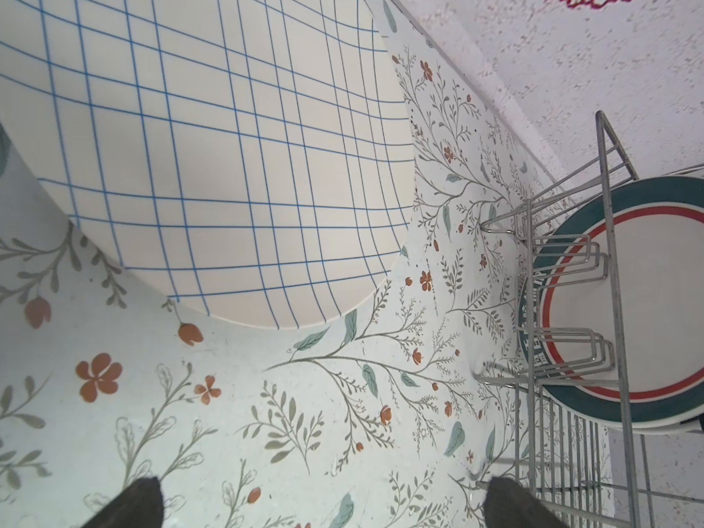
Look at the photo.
(1) Operator here: in the gripper camera, should I jog up or down to aim at the plate at (203, 117)?
Solution: up
(2) Is the plate at (203, 117) sitting left or right of the fingertips?
Solution: left
(3) Looking down the gripper's axis, how far ahead of the tips is the plate at (203, 117)?
Solution: 13.0 cm
